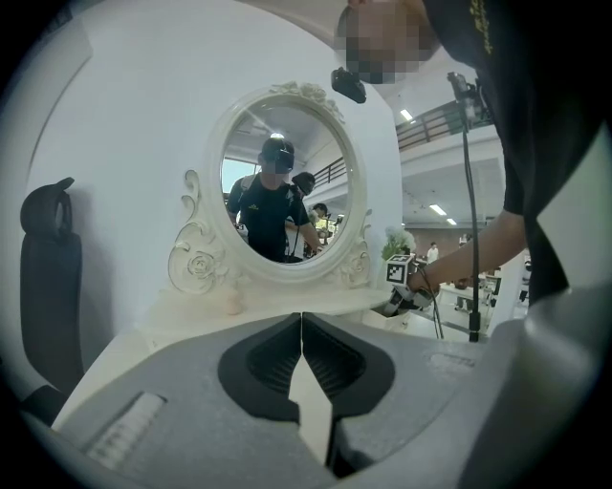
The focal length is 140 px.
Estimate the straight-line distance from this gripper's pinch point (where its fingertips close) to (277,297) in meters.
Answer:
0.32

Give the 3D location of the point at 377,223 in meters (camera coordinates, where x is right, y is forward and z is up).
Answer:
(0.302, 0.573, 0.091)

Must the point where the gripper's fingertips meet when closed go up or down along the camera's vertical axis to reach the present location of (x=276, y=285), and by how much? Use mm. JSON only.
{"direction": "down", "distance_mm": 59}

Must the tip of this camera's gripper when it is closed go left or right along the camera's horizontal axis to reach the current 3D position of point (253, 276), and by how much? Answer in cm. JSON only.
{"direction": "left", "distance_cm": 14.3}

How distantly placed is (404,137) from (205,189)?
13.574 ft

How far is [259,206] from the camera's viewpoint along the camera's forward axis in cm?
39.0

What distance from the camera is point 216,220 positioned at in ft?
1.01

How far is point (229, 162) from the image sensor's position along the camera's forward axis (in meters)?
0.32

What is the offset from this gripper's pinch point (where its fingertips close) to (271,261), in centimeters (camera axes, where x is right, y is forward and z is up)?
(-10.3, 27.6, 0.7)

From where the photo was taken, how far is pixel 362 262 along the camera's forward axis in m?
0.53

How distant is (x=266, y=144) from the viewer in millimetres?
370

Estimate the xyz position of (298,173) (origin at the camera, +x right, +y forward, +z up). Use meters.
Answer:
(-0.023, 0.427, 0.224)

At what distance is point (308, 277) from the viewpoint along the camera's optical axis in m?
0.42

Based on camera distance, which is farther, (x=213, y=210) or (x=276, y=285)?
(x=276, y=285)

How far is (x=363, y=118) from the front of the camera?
0.51 meters

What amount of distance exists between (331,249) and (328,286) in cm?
12.4

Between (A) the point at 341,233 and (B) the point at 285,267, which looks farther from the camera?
(A) the point at 341,233

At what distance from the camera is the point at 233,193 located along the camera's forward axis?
34.1cm

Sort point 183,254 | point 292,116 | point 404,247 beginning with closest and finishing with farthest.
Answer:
point 183,254 → point 292,116 → point 404,247

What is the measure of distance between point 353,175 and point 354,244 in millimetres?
261

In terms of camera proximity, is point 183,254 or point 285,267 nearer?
point 183,254

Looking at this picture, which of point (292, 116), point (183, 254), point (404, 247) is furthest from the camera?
point (404, 247)

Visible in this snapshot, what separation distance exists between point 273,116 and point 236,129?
0.13 m

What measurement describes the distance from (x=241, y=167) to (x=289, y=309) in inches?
16.01

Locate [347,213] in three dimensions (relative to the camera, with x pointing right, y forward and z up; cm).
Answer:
(15.1, 50.9, 11.3)

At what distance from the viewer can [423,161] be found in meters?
2.23

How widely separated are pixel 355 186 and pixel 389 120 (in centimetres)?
63.5
